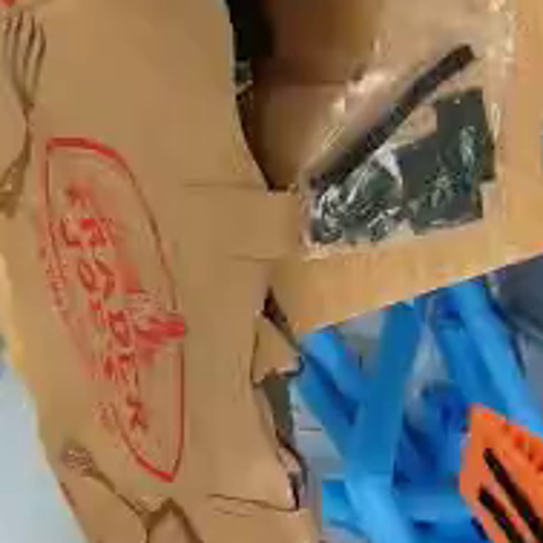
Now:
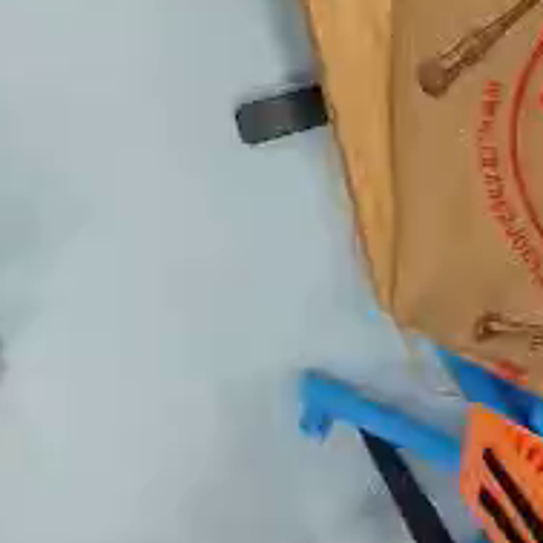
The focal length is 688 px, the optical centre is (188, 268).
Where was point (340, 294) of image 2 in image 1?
hidden
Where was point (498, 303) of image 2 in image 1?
[76, 421]
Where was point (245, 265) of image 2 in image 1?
hidden
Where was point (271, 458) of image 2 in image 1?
hidden
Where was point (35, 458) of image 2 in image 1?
out of view
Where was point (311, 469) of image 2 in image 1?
hidden
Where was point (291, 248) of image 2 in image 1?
hidden
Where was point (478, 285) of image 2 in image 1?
[68, 401]
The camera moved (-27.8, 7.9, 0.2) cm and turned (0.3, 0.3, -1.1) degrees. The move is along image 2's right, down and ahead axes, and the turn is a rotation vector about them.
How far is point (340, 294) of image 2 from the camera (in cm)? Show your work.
In image 1: hidden, so can't triangulate
Depth by eye ≈ 126.9 cm
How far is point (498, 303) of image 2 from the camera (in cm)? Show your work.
In image 1: (76, 421)
Lens distortion: small
Without the rotation = (76, 421) rotated by (-0.3, -0.3, 1.1) degrees = (69, 423)
Disparity in x = 69 - 498 = -429 px
Pixels from centre = 69 - 188 = -119 px
Depth = (focal length * move right - pixels from centre * move ahead) / disparity = (688 * (-27.8) - (-119) * 0.2) / (-429) = (-19126.4 - (-23.8)) / (-429) = -19102.6 / (-429) = 44.5 cm
